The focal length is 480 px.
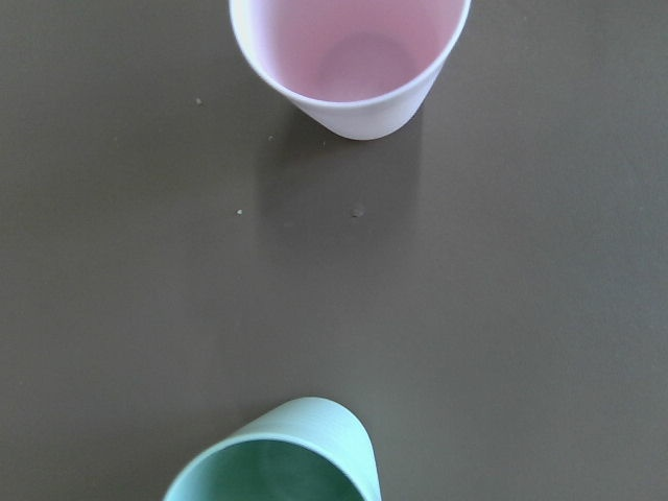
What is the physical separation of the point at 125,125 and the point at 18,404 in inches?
6.25

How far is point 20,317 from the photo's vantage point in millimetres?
257

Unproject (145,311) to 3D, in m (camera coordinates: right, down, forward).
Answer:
(-0.097, 0.032, 0.247)

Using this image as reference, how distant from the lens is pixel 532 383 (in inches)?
8.65

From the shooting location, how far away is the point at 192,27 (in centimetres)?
24.7

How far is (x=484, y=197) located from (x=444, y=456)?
0.400ft

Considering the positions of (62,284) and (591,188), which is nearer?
(591,188)

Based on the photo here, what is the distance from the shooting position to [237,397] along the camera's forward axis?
23.9cm

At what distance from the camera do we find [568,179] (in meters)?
0.22

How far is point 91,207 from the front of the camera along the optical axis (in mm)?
253

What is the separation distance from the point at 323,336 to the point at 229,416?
0.06 meters

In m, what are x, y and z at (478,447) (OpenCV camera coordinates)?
(0.066, 0.091, 0.223)

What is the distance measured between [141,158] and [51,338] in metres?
0.11

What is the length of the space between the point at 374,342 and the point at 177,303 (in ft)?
0.33

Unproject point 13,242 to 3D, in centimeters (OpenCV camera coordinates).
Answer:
(-17.3, -0.3, 25.9)

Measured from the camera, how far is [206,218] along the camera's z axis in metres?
0.24

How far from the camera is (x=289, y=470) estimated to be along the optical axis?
0.23m

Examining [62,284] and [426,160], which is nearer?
[426,160]

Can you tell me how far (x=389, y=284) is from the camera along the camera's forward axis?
0.23 meters

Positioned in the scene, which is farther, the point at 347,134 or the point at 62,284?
the point at 62,284

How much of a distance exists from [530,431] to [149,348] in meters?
0.19
